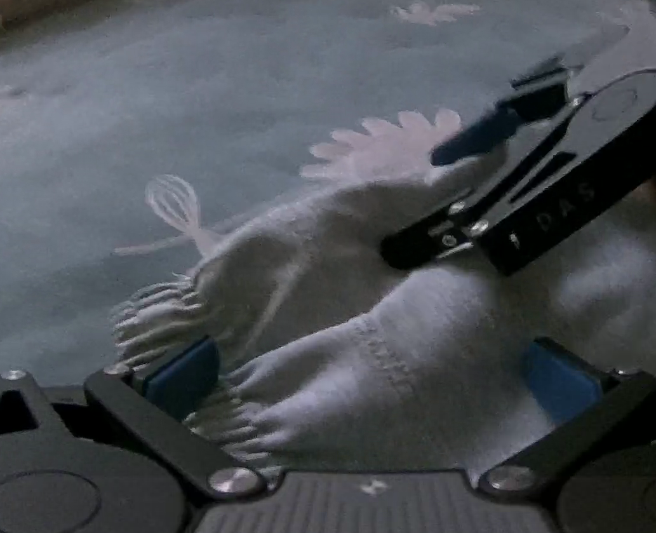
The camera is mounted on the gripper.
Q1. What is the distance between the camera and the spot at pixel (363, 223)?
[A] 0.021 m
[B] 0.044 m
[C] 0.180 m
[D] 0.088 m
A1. C

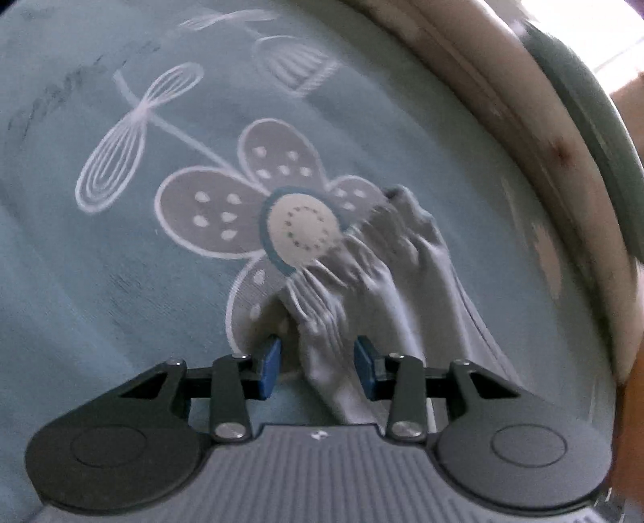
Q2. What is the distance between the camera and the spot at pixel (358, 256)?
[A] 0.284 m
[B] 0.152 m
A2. B

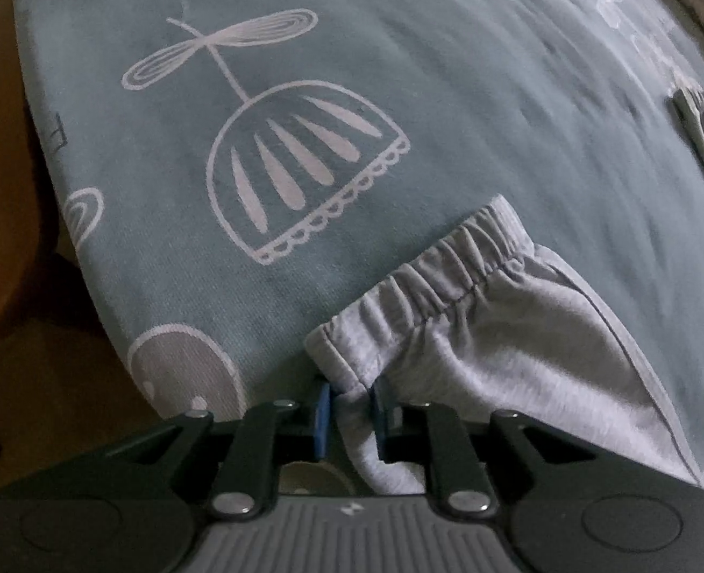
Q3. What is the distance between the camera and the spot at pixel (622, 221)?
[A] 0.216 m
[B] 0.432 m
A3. A

